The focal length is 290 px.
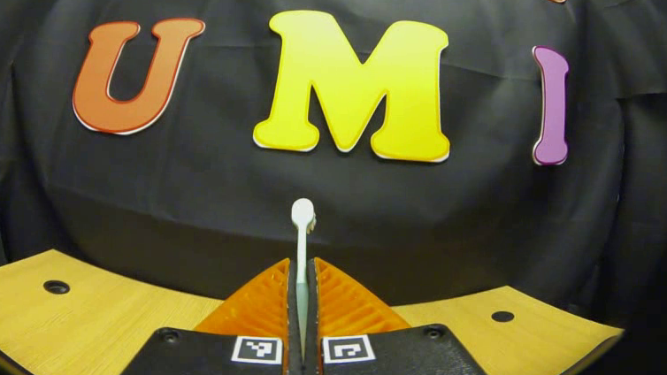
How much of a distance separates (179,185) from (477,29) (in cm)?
70.5

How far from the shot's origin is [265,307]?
101 mm

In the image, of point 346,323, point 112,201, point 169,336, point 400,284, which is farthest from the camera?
point 400,284

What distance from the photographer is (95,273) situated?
1.251 ft

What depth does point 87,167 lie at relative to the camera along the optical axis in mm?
378

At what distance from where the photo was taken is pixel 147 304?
14.46 inches

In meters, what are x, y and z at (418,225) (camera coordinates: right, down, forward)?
(0.151, 0.081, 0.485)

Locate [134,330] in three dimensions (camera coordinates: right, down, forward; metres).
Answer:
(-0.275, 0.259, 0.290)

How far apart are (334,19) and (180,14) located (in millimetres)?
319

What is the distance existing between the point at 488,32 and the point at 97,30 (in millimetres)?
899

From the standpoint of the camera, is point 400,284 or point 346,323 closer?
point 346,323

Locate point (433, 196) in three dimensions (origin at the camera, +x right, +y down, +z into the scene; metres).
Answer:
(0.179, 0.023, 0.484)

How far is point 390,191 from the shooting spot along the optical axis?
0.472m

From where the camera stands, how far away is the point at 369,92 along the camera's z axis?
45.9 cm

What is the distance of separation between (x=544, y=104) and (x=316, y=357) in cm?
64.1

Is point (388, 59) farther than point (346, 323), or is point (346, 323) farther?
point (388, 59)

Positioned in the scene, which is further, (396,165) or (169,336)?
(396,165)

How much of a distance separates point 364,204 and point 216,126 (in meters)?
0.286

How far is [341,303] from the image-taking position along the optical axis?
0.351 feet

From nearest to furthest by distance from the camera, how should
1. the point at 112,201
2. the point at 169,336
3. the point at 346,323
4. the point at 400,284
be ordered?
the point at 169,336, the point at 346,323, the point at 112,201, the point at 400,284

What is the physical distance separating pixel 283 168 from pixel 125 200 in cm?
29.1

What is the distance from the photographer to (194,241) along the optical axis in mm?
425

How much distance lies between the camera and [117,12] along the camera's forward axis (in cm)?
37.2
